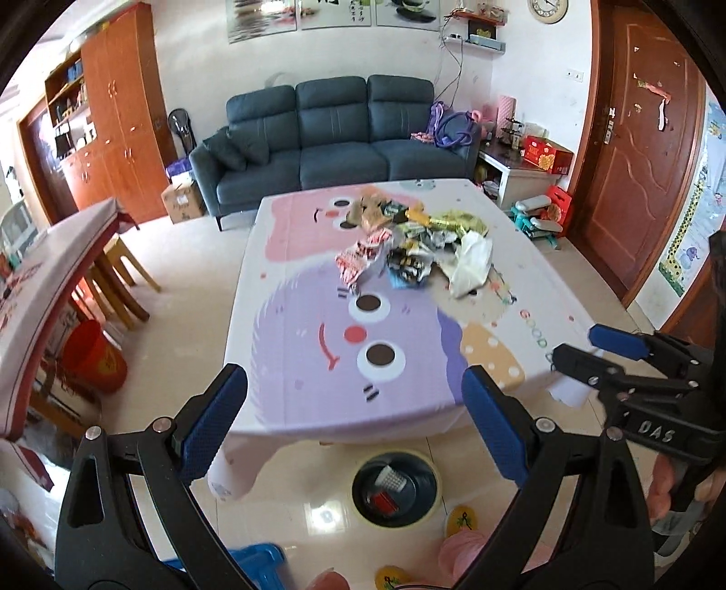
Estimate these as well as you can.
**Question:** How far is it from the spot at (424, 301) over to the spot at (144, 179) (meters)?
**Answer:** 2.93

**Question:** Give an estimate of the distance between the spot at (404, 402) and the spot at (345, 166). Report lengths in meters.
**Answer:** 1.79

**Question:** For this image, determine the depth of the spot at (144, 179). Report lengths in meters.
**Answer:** 2.04

